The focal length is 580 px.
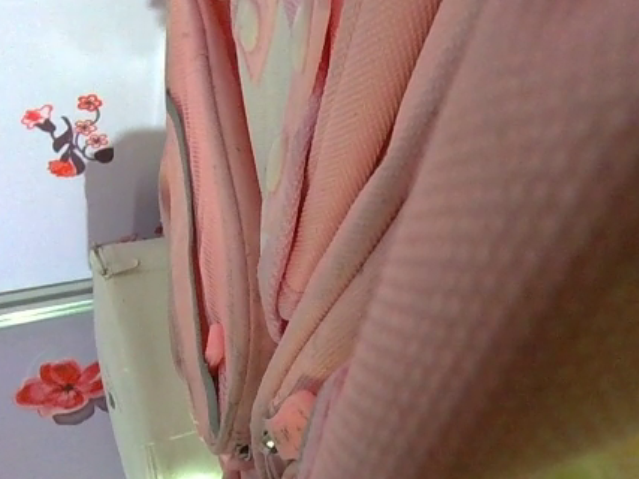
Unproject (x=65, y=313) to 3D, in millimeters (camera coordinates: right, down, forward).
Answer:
(-336, 98, 769)

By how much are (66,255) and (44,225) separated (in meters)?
0.07

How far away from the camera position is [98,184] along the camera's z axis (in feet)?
1.99

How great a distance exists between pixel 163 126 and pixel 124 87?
58 mm

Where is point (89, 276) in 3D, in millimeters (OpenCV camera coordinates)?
(-302, 49, 768)

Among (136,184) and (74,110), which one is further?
(136,184)

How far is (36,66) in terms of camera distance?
18.05 inches

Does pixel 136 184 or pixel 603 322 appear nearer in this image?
pixel 603 322

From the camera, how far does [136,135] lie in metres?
0.56

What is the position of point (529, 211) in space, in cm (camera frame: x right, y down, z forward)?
(1.9, -0.2, 5.1)

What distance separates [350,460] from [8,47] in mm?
469

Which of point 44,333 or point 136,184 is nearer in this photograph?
point 136,184

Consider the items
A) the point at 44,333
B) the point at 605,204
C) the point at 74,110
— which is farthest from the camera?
the point at 44,333

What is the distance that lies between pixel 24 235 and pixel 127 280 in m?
0.19

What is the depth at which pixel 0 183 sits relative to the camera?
559mm

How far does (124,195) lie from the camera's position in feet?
2.08

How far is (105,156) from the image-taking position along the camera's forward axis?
573 millimetres

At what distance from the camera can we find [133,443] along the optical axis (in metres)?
0.51

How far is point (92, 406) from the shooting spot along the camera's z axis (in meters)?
0.72

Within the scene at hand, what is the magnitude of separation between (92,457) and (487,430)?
74.6 cm

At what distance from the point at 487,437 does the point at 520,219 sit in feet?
0.07

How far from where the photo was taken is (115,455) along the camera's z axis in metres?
0.70

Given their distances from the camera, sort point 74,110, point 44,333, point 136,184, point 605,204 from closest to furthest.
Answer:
1. point 605,204
2. point 74,110
3. point 136,184
4. point 44,333
